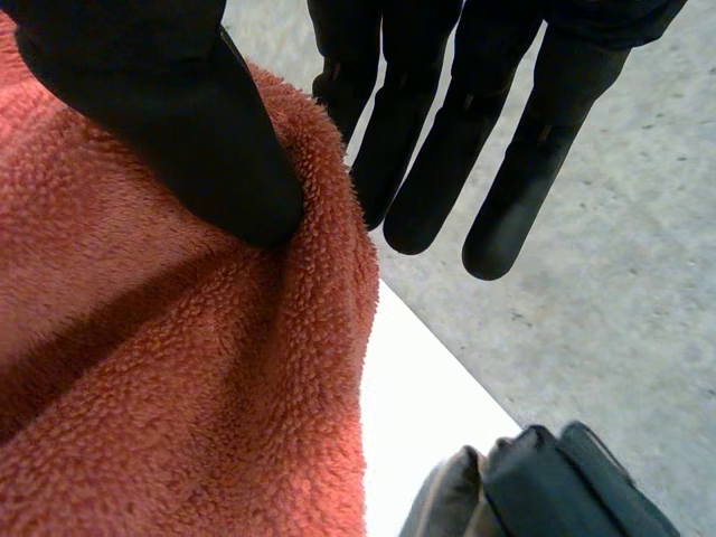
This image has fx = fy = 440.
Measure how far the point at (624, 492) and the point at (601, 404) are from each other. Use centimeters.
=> 41.8 centimetres.
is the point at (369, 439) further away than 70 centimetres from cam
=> No.
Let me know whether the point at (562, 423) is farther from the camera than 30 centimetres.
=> Yes.
